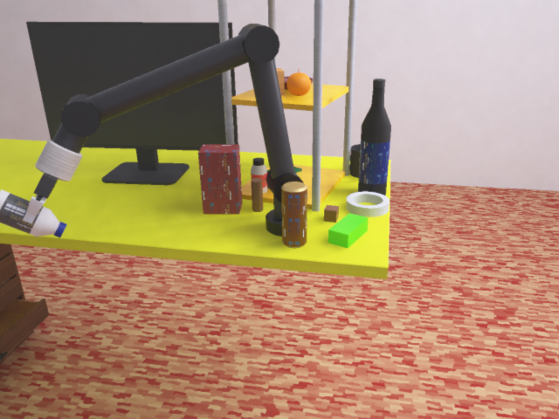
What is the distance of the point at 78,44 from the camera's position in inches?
53.10

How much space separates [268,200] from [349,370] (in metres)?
0.974

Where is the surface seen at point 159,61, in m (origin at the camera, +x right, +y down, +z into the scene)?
(-0.323, -0.399, 1.339)

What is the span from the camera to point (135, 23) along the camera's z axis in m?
1.307

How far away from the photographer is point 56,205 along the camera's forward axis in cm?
127.6

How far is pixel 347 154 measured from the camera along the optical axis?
1422 mm

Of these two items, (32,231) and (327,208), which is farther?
(327,208)

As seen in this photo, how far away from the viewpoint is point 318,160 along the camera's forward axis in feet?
3.815

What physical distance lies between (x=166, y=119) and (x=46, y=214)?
0.525 meters

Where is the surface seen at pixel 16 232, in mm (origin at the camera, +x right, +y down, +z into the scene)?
(-596, 52, 1136)

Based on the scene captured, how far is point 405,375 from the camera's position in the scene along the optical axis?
1.887m

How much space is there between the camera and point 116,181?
4.630ft

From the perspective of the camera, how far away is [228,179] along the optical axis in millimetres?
1173

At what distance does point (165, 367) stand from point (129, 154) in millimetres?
864

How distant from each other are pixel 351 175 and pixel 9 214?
0.888 meters

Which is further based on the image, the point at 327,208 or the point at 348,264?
the point at 327,208

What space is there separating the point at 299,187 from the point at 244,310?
1.415 m

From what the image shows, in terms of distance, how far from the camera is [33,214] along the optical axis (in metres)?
0.938

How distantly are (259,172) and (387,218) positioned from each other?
346mm

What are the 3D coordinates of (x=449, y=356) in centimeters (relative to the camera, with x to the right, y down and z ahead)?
(69.2, 59.9, 198.0)
